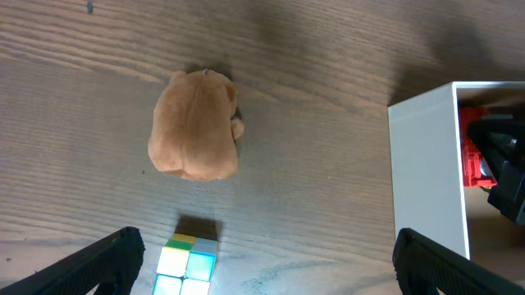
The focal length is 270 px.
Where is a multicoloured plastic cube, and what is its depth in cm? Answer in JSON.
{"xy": [186, 261], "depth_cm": 25.2}
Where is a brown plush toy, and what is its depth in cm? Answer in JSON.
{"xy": [192, 151], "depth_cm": 22.8}
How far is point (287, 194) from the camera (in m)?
0.316
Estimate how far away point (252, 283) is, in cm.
30.4
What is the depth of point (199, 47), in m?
0.315
